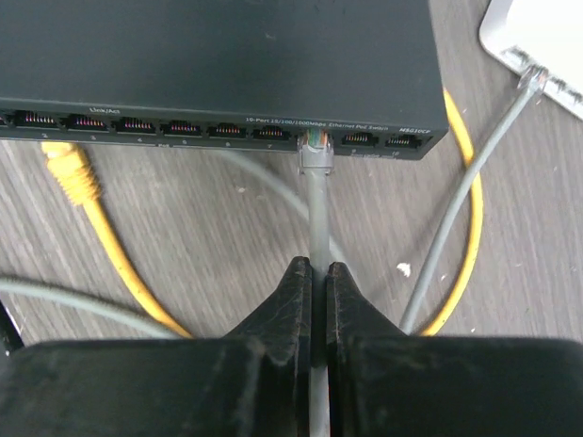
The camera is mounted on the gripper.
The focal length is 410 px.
How much further from the camera does the surface at (574,118) appear to be than the surface at (348,299) in mm? Answer in JSON.
Answer: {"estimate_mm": 143}
How much further from the camera does the surface at (295,263) appear to be than the surface at (314,298) in mm? Answer in JSON.
Answer: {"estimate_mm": 31}
What distance is the surface at (291,239) from the camera at in mm? Answer in JSON.
Answer: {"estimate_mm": 217}
What's the spatial distance between the surface at (429,284) and the surface at (574,118) in mm? Answer in JSON.
Answer: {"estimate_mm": 141}
Give me the depth of the surface at (442,31). Use mm. Answer in JSON.
Answer: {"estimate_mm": 215}
Looking at this photo, what's the depth of the surface at (429,284) in mm? Answer in JSON.
Answer: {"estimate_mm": 240}
